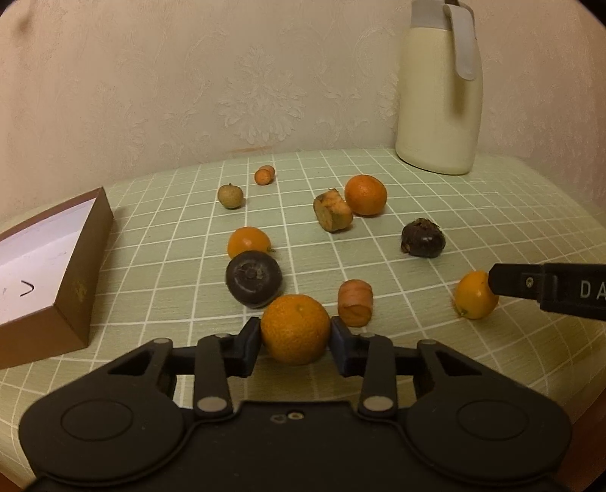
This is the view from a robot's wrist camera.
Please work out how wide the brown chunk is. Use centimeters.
~3.1 cm

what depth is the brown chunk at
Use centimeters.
~23.2 cm

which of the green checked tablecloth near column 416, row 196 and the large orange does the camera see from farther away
The green checked tablecloth

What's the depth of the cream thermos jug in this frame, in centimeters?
~30.4 cm

